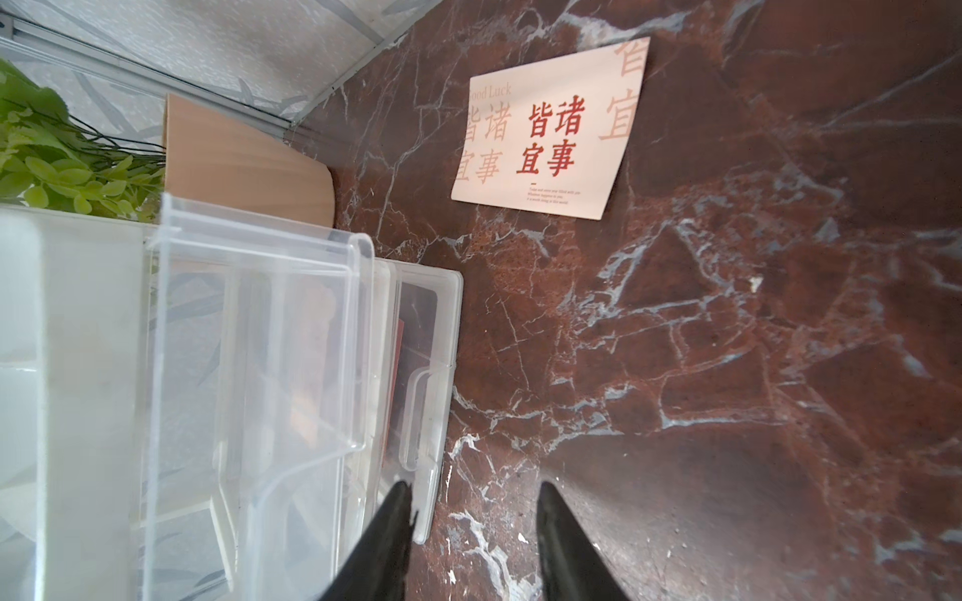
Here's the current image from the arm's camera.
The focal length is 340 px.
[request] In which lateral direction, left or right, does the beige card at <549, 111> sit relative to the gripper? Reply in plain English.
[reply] Right, no doubt.
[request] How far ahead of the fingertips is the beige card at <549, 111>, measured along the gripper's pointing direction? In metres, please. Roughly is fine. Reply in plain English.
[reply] Something like 0.20 m.
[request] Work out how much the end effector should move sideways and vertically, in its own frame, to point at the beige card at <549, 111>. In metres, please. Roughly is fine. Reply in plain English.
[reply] It's 0.05 m to the right and 0.09 m up in the gripper's frame.
